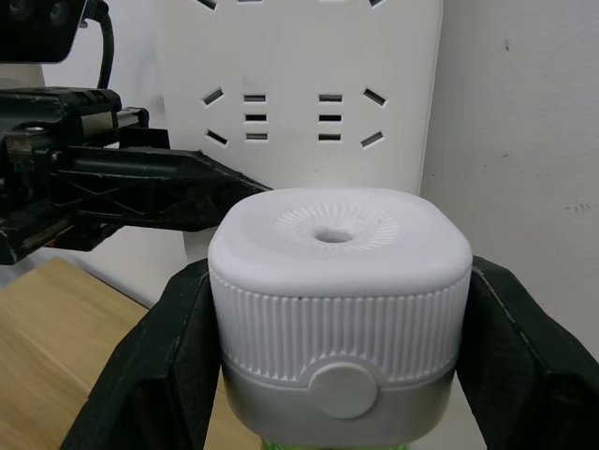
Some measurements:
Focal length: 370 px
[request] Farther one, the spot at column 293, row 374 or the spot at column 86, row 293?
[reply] spot at column 86, row 293
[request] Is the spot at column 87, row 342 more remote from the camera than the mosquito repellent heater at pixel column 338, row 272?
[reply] Yes
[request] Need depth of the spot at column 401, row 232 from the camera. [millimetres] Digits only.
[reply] 80
